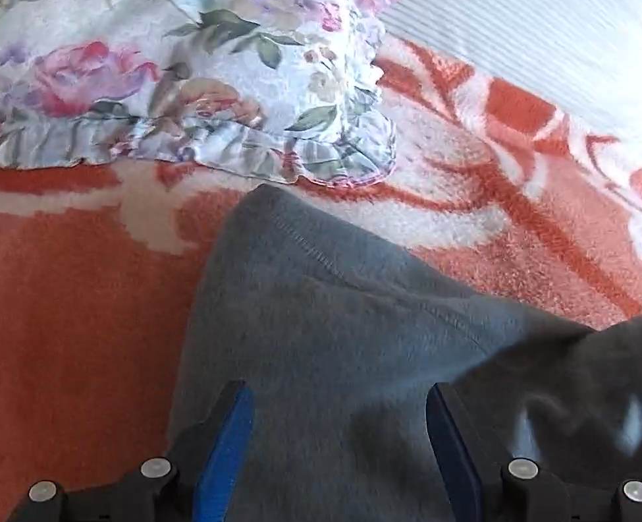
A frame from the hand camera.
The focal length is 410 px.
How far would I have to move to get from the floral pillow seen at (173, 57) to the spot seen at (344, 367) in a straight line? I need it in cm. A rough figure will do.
~28 centimeters

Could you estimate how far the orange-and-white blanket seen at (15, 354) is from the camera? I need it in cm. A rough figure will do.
~18 centimeters

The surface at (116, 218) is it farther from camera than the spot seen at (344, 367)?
Yes

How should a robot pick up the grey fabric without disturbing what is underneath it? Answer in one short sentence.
Pinch a fold of the grey fabric gently and lift it slowly, without catching the blanket below.

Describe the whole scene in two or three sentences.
A piece of dark grey fabric lies on a fuzzy orange-and-white patterned blanket, with a ruffled floral pillow at the upper left. A pale striped fabric shows at the upper right. Two black gripper jaws with blue inner pads reach in from the bottom edge.

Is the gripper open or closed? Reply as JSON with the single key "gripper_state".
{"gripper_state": "open"}

